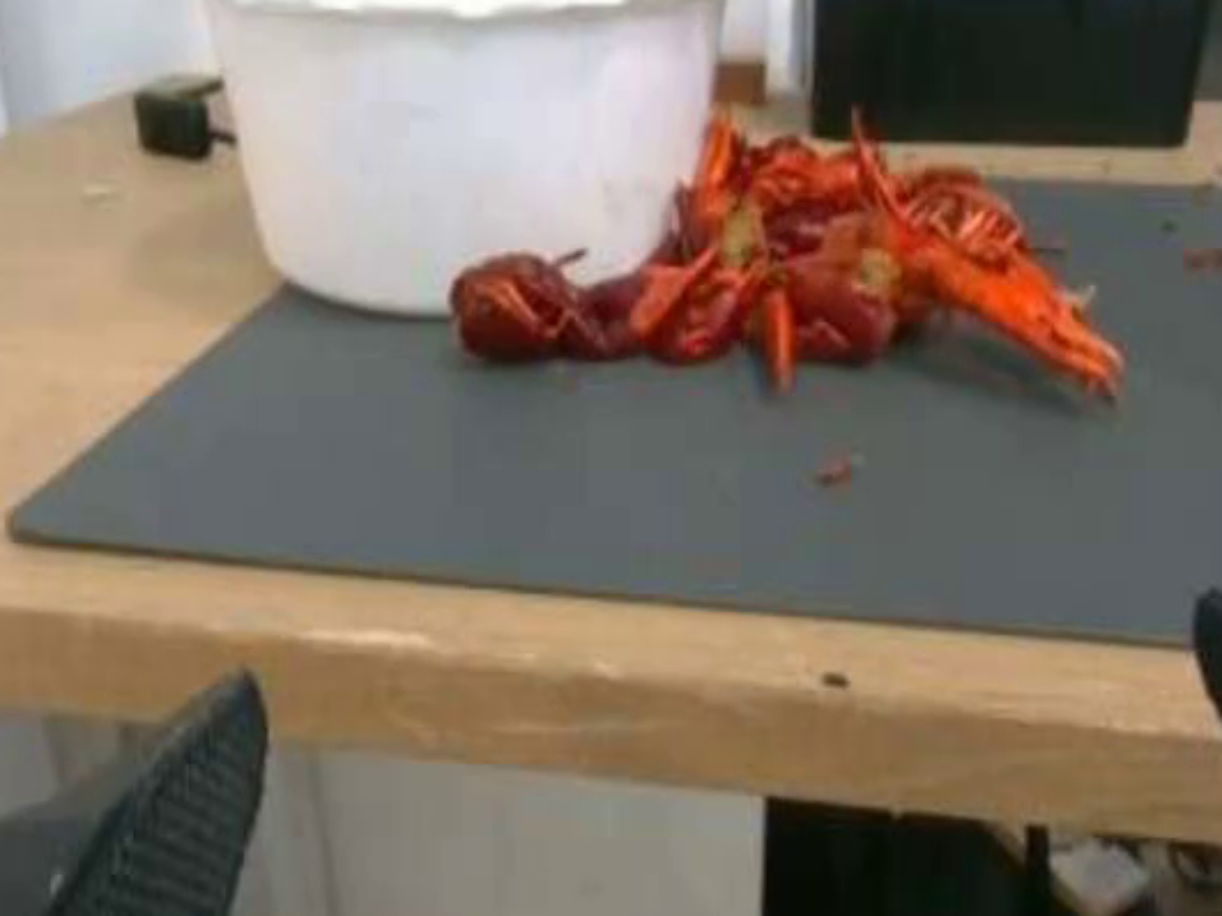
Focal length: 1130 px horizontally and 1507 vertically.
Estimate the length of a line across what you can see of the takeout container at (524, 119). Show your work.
True size: about 18.4 cm
Edges: (235, 119), (703, 119)
Size in the image = 703 - 235 = 468 px
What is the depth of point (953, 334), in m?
0.419
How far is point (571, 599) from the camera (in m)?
0.285
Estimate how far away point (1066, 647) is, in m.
0.266
